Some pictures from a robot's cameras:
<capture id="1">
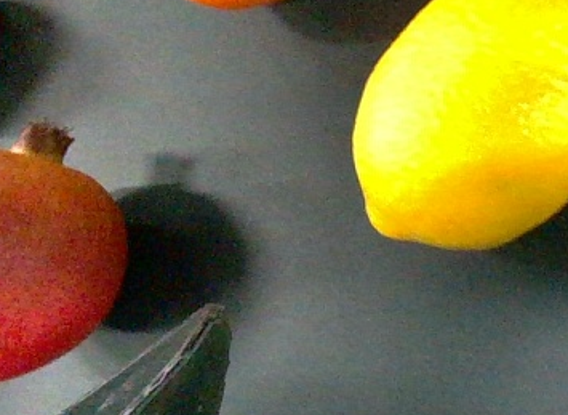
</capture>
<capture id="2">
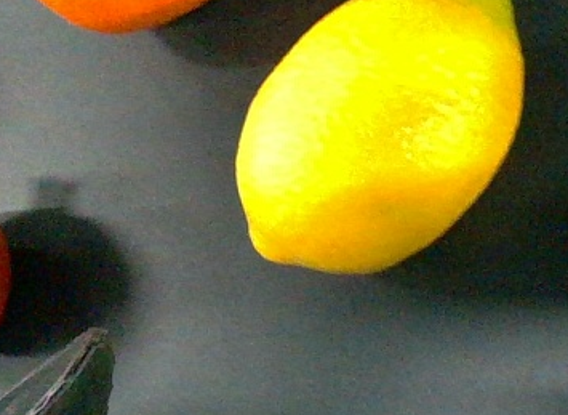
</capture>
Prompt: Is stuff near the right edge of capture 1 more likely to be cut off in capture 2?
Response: no

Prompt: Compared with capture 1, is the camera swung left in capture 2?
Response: no

